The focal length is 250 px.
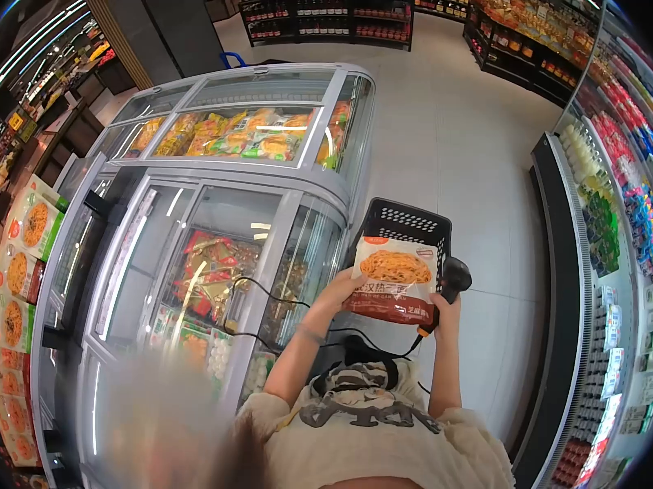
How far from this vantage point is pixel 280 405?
33.0cm

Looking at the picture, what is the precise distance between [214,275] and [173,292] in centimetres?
24.5

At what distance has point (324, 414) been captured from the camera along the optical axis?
0.26 meters

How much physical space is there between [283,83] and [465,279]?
1.43 meters

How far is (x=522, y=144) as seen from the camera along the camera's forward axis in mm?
1560

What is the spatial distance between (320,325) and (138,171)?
0.99 m

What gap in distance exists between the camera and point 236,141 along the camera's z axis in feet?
3.66

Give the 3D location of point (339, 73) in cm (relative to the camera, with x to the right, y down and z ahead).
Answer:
(6.5, -74.2, 90.5)

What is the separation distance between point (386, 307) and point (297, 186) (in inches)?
16.69

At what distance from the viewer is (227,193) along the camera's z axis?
756 mm

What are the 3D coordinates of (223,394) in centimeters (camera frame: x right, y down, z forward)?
(-25.3, 37.5, 50.4)

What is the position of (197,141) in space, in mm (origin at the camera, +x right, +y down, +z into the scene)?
(-772, -625, 1275)

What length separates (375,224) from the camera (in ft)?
4.07

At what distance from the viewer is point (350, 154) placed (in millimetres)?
984

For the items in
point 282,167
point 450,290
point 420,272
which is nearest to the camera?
point 450,290

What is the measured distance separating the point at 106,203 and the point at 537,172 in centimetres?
270.0

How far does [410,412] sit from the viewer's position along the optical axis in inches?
10.12

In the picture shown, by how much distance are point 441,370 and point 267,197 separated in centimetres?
62.5

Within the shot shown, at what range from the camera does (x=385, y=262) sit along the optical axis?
19.48 inches

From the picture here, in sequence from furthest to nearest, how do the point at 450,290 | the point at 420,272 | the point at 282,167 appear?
1. the point at 282,167
2. the point at 420,272
3. the point at 450,290

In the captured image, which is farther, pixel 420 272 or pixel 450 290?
pixel 420 272
